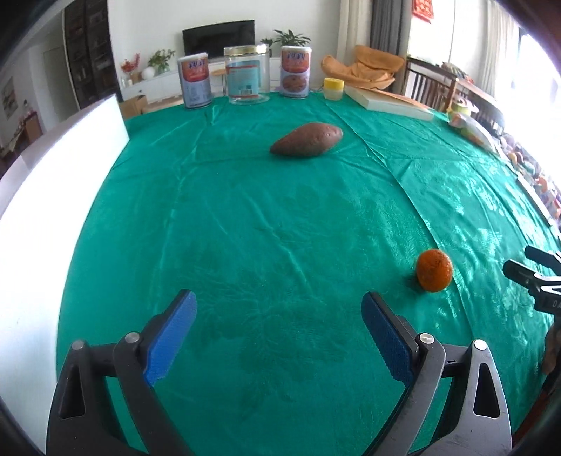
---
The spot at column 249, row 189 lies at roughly 20.4 cm from the camera.
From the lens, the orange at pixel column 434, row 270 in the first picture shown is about 12.0 cm away.
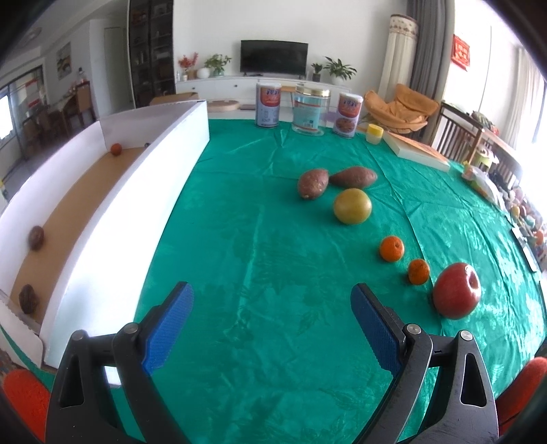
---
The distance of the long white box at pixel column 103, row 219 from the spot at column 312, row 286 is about 20.6 cm.
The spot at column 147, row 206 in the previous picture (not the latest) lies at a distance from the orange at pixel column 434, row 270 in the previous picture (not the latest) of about 25.8 cm.
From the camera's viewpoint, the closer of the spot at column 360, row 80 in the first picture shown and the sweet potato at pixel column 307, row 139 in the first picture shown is the sweet potato at pixel column 307, row 139 in the first picture shown.
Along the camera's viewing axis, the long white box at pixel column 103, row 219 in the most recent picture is 12.8 cm out.
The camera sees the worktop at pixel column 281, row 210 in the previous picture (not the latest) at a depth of 18.6 cm.
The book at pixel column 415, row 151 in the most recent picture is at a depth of 46.2 cm.
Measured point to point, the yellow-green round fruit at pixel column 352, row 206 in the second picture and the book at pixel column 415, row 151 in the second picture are 41.0 cm apart.
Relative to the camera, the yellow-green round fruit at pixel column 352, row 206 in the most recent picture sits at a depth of 25.3 cm.
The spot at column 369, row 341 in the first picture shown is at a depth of 11.6 cm.
